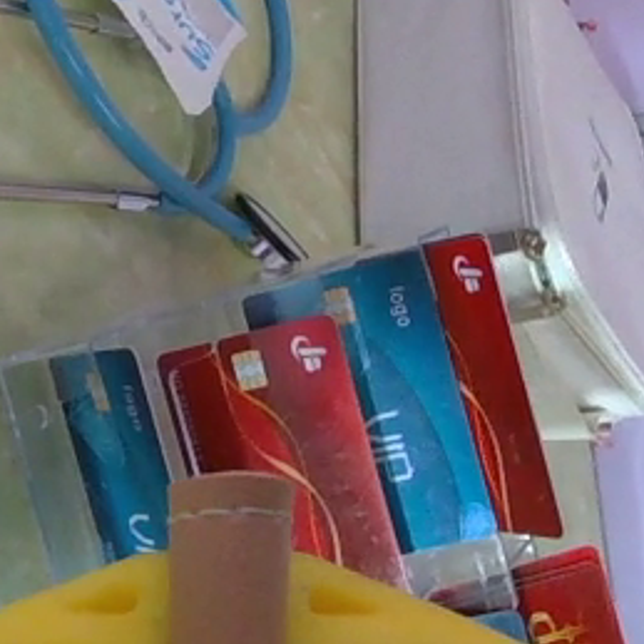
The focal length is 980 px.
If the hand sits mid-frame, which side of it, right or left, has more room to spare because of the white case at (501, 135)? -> left
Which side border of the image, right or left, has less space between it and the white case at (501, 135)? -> right
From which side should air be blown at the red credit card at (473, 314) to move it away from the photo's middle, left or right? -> left
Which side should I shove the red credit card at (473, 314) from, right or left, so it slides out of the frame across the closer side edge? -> left
